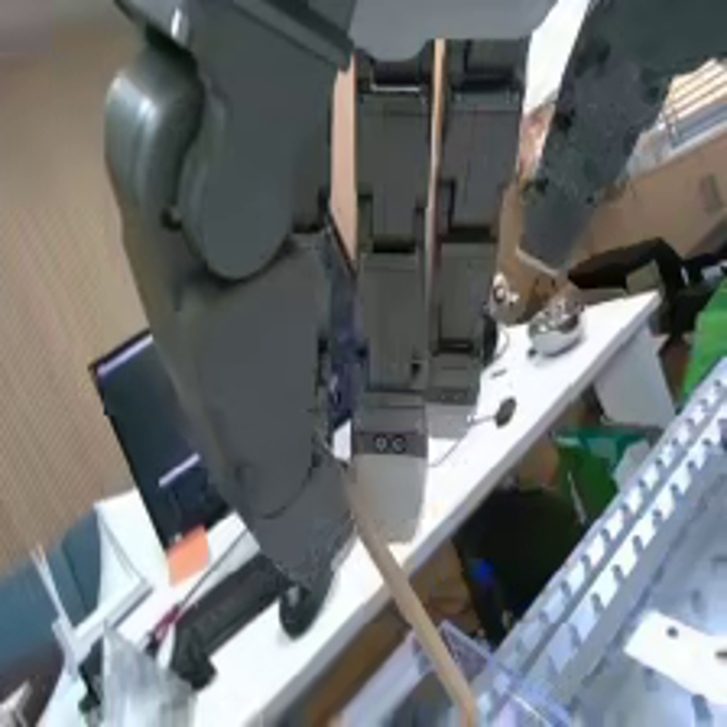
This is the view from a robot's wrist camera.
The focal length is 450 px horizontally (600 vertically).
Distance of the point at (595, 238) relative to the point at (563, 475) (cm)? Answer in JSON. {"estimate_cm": 226.7}
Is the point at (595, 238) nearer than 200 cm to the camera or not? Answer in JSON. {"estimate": false}
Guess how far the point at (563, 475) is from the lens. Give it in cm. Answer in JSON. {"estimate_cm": 134.9}
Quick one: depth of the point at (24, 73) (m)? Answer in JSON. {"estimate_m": 2.223}
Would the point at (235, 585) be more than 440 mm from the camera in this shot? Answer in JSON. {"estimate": true}
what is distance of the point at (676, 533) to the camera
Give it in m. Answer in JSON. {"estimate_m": 0.317}
